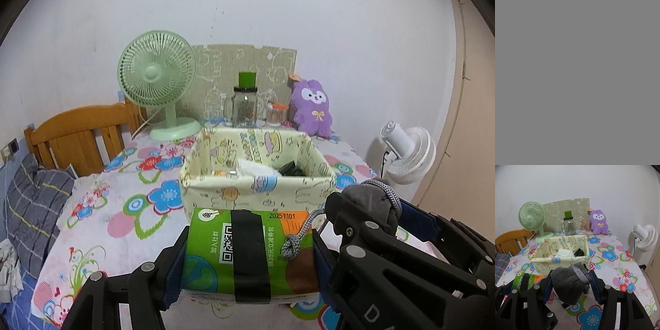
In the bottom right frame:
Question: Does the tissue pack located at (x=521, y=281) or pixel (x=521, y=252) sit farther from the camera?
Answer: pixel (x=521, y=252)

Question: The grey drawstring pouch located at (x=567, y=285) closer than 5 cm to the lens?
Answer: no

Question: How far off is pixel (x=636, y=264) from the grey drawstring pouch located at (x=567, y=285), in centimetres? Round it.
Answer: 35 cm

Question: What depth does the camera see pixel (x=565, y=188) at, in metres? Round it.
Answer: 0.51 m

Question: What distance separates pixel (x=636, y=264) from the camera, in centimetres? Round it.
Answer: 28 cm

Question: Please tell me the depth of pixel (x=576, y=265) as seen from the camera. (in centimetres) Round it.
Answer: 11 cm

